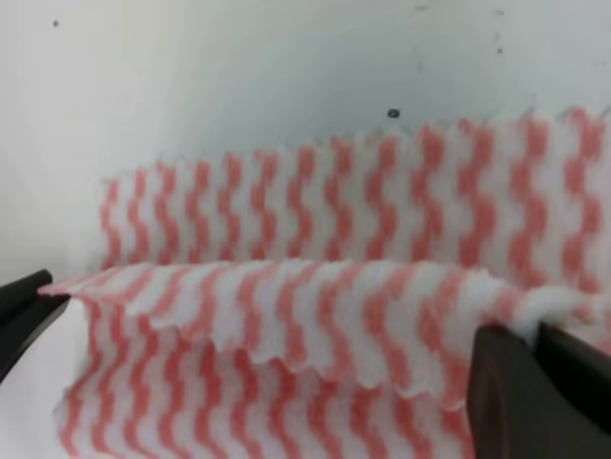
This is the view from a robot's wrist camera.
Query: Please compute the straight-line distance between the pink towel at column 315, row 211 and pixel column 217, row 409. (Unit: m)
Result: Close to 0.073 m.
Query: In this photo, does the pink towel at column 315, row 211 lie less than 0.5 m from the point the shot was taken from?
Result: Yes
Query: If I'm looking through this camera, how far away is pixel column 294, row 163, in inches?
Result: 8.1 in.
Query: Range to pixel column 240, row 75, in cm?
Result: 22.1 cm or so.
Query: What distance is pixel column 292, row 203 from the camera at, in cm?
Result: 20.4 cm or so.
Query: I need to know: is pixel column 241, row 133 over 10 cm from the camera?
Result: Yes
